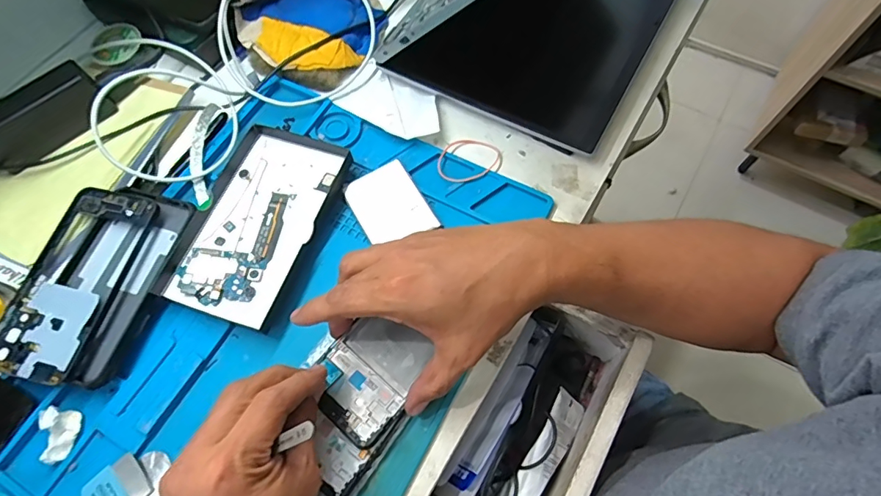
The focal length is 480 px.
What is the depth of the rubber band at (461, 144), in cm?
45.0
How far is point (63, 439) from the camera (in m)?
0.346
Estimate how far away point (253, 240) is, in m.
0.412
